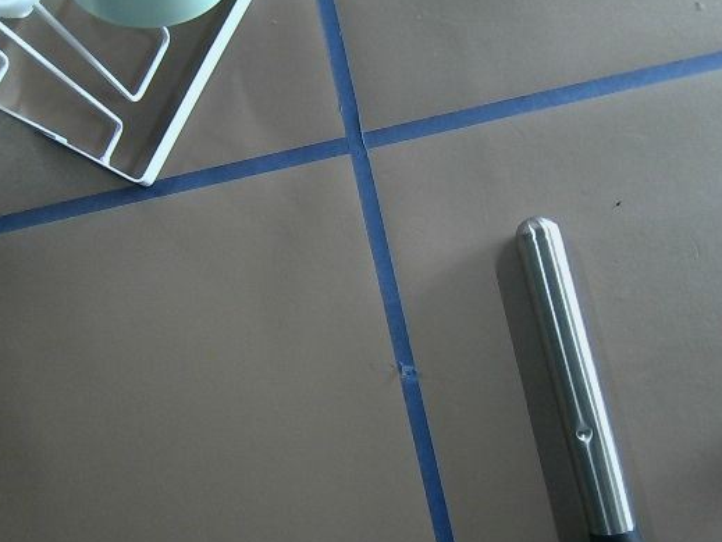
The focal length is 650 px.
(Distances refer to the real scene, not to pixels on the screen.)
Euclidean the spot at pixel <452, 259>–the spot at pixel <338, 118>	10.3 cm
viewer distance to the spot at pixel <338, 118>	37.4 cm
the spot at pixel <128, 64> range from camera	37.6 cm
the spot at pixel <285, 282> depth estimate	36.9 cm
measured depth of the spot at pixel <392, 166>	37.1 cm
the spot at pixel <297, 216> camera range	37.1 cm
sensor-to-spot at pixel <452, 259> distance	36.7 cm
